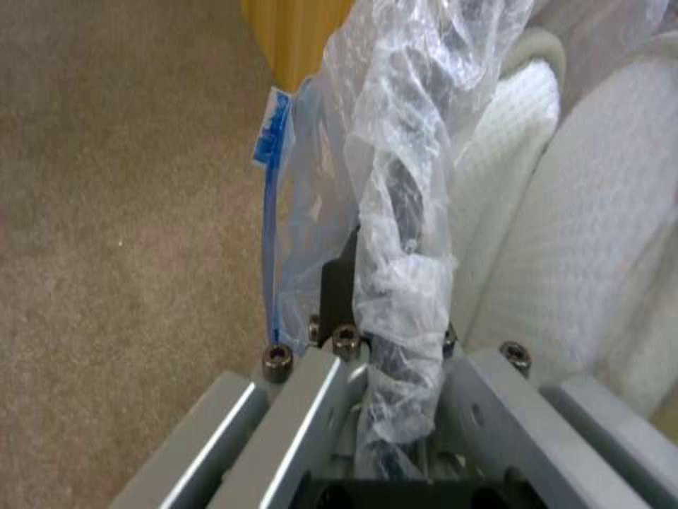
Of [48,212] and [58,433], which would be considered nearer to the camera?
[58,433]

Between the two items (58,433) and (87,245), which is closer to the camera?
(58,433)

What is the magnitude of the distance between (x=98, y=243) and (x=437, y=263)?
52.6cm

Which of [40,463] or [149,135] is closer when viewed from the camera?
[40,463]

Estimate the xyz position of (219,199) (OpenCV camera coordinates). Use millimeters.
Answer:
(-191, -69, 556)

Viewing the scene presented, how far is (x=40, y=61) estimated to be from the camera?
617mm

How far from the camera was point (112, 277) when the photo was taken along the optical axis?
18.15 inches

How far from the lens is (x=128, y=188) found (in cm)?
53.1

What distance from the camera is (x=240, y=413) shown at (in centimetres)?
8.0

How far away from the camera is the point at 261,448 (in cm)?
6.9

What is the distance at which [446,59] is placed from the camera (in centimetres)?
10.6

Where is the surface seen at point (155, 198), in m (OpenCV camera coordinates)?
(-0.284, -0.068, 0.533)

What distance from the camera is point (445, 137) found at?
0.10 metres

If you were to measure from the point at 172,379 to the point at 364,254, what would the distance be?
15.57 inches

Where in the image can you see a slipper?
[586,248]

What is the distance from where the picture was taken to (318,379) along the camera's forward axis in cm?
8.3

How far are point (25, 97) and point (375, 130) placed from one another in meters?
0.73
